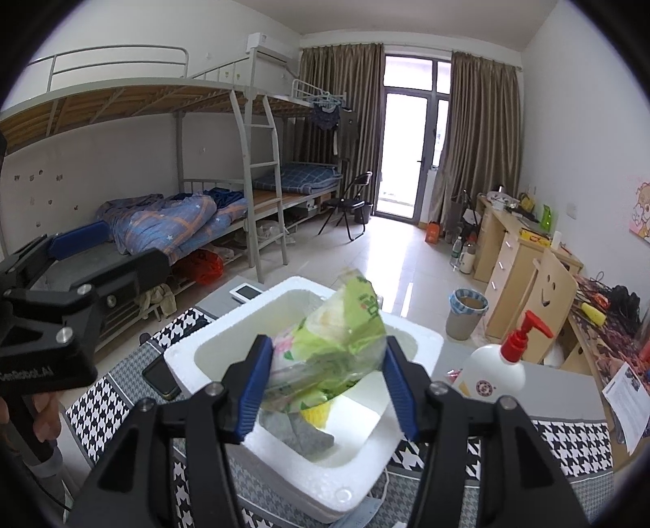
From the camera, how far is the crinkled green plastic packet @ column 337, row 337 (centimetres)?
Looking through the camera, the crinkled green plastic packet @ column 337, row 337 is about 10.6 cm away.
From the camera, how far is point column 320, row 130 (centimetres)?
Looking through the camera, point column 320, row 130 is about 327.3 cm away.
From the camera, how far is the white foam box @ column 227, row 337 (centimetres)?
Looking through the camera, the white foam box @ column 227, row 337 is about 20.2 cm away.
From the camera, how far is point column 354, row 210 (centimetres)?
Looking through the camera, point column 354, row 210 is about 314.4 cm away.
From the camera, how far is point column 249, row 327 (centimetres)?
Looking through the camera, point column 249, row 327 is about 22.2 cm away.
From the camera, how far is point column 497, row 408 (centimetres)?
Looking through the camera, point column 497, row 408 is about 5.9 cm away.
